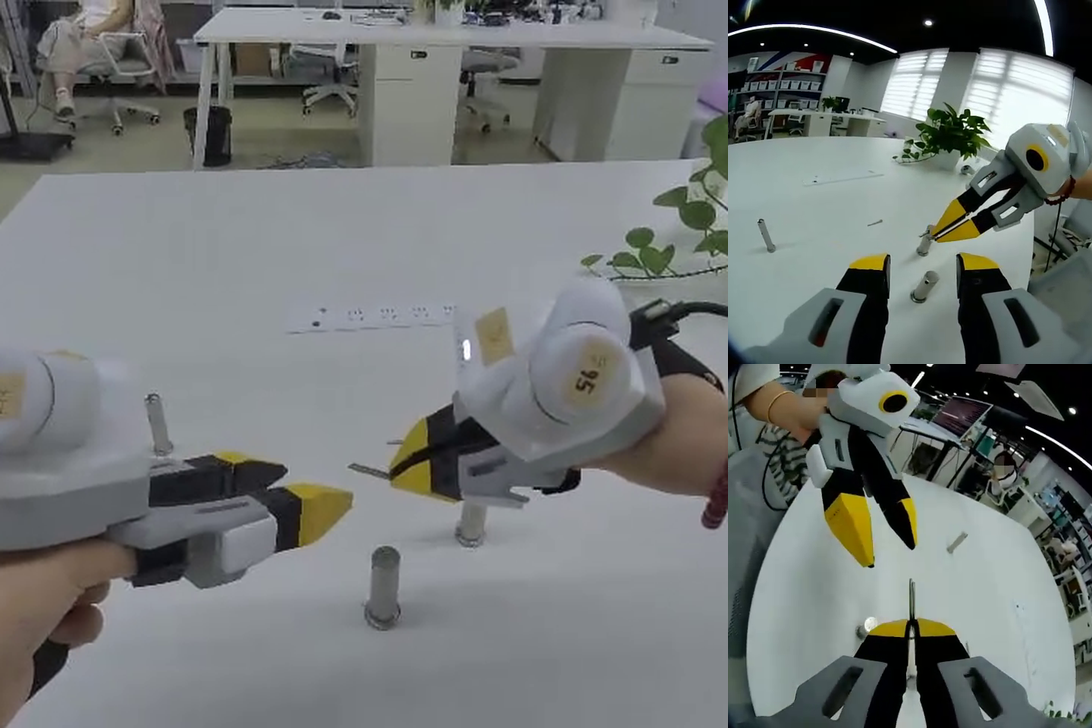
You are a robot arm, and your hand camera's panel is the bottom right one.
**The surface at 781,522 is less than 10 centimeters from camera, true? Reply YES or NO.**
NO.

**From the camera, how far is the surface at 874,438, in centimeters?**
Depth: 13.6 centimeters.

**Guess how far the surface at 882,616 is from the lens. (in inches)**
Looks like 8.7 inches.

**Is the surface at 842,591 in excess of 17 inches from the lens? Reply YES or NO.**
NO.

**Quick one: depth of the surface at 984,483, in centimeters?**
Around 193.5 centimeters.

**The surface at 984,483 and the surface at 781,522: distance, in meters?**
It comes to 2.278 meters.

